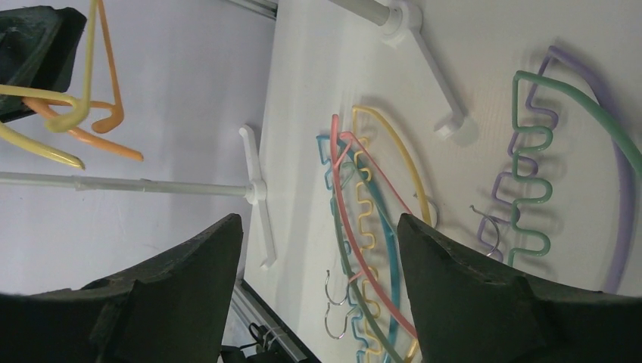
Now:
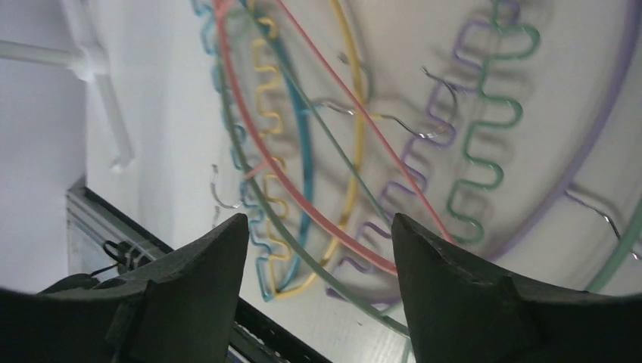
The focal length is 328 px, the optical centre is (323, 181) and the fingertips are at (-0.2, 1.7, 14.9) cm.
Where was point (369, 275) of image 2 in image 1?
out of view
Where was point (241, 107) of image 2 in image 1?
[347, 227]
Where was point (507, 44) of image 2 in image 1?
[534, 188]
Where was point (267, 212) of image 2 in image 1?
[364, 311]
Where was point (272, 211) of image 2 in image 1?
[368, 310]
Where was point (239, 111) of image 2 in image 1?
[345, 231]
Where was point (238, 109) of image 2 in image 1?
[345, 229]
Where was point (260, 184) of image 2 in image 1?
[360, 287]
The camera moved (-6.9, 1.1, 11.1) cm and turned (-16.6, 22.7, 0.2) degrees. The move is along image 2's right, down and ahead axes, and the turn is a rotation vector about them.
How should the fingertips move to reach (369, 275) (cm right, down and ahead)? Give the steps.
Match in image 1: out of view, so can't triangulate
Estimated depth ≈ 33.3 cm
Right of the camera = (x − centre x) × depth / focal length = (369 − 323) × 33.3 / 328 = 4.7 cm
Down from the camera = (y − centre y) × depth / focal length = (275 − 181) × 33.3 / 328 = 9.5 cm
Offset = (right, down, depth) − fingertips = (4.7, 9.5, 33.3) − (-0.2, 1.7, 14.9) = (4.9, 7.8, 18.4) cm
Between the fingers? no
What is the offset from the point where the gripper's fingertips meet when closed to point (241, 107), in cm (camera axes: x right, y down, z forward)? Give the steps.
Match in image 1: (347, 227)
Lens distortion: small
With the camera's turn undone = (347, 227) rotated by (16.6, -22.7, -0.2) degrees = (212, 130)
Parallax in x = 212 − 241 = -29 px
Pixels from centre = 212 − 323 = -111 px
Depth = (focal length × move right − pixels from centre × move ahead) / parallax = (328 × (-6.9) − (-111) × 11.1) / (-29) = (-2263.2 − (-1232.1)) / (-29) = -1031.1 / (-29) = 35.6 cm
Right of the camera ≈ -9.0 cm
Down from the camera ≈ -8.1 cm
Offset = (right, down, depth) − fingertips = (-9.0, -8.1, 35.6) − (-0.2, 1.7, 14.9) = (-8.8, -9.8, 20.7) cm
Between the fingers? no
